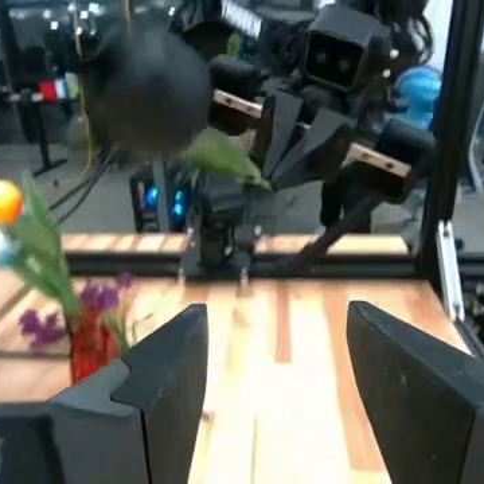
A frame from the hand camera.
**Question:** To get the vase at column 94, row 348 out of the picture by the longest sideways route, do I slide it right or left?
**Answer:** right

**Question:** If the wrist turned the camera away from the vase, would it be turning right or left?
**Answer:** right

